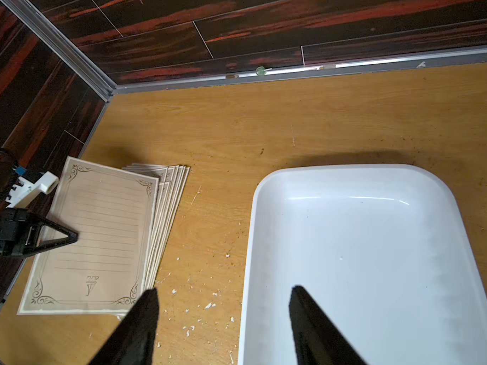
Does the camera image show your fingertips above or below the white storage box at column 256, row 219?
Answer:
below
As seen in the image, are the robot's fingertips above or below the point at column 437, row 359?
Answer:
above
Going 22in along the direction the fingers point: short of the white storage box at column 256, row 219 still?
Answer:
nope
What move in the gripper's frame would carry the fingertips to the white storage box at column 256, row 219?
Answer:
right: 57mm, down: 147mm and forward: 232mm
